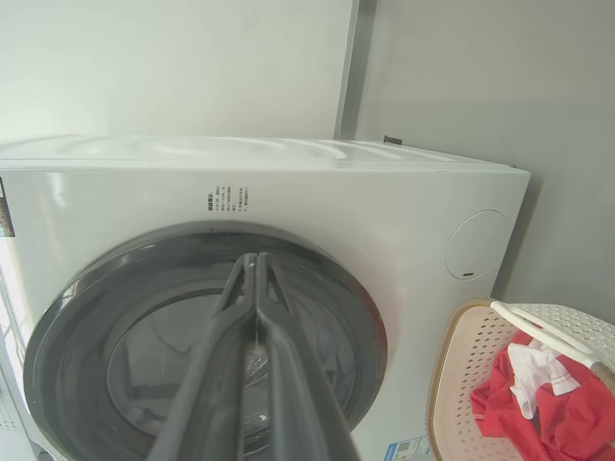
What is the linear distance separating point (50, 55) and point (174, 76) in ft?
1.007

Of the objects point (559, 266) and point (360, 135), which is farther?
point (360, 135)

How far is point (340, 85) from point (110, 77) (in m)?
0.650

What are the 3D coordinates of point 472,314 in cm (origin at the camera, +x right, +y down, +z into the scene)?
(22.7, 11.6, 45.4)

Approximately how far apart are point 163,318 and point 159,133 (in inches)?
26.57

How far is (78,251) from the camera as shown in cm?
34.0

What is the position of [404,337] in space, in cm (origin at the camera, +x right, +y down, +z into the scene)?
(16.0, 17.8, 53.1)

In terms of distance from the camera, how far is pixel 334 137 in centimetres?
107.3

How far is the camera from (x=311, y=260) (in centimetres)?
38.8

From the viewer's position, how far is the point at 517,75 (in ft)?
1.820

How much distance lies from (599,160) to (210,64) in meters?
0.855

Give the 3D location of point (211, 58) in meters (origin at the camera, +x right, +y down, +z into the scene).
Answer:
(-0.263, -0.468, 0.866)

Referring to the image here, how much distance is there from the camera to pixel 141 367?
42.7cm

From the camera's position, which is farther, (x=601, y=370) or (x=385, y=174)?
(x=385, y=174)

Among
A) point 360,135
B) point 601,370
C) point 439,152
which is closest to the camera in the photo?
point 601,370

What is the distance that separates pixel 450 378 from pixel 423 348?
0.205 ft

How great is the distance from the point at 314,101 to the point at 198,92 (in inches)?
13.52

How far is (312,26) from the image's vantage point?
2.997 ft

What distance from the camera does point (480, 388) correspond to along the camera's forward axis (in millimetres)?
502

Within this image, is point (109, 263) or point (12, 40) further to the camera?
point (12, 40)

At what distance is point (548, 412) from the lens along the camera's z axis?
1.237 ft

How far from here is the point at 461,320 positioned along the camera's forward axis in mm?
465

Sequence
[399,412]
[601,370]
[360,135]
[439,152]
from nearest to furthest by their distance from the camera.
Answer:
1. [601,370]
2. [399,412]
3. [439,152]
4. [360,135]
